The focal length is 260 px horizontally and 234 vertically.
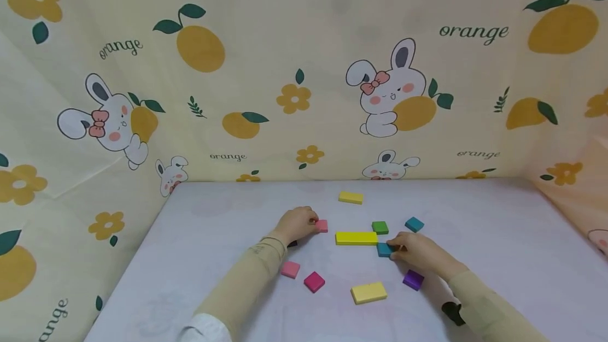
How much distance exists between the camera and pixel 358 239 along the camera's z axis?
602 millimetres

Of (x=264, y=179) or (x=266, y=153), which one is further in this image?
(x=264, y=179)

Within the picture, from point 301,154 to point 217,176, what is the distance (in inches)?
11.12

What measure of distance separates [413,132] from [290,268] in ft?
1.398

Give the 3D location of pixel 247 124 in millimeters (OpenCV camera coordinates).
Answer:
(-127, -116, 581)

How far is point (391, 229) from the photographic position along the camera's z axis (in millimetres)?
617

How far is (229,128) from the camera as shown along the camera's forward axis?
1.954 feet

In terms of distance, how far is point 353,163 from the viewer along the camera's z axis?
698 mm

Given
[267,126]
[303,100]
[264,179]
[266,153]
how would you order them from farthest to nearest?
1. [264,179]
2. [266,153]
3. [267,126]
4. [303,100]

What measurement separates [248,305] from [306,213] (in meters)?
0.245

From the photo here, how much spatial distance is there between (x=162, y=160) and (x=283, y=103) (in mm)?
390

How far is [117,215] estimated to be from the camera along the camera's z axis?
1.848ft

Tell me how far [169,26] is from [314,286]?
579 millimetres

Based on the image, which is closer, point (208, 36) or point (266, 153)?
point (208, 36)

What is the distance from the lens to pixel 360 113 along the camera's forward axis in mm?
556

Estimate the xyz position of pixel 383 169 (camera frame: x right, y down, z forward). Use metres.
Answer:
(0.215, -0.006, 0.717)

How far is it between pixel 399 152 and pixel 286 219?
13.23 inches

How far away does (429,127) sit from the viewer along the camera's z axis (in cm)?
58.9

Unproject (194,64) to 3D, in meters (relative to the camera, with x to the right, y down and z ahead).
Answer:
(-0.204, -0.221, 0.470)

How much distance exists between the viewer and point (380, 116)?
563mm

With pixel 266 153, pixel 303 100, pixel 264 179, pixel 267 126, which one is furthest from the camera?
pixel 264 179

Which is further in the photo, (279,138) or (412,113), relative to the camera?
(279,138)

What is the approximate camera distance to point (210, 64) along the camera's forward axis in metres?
0.467
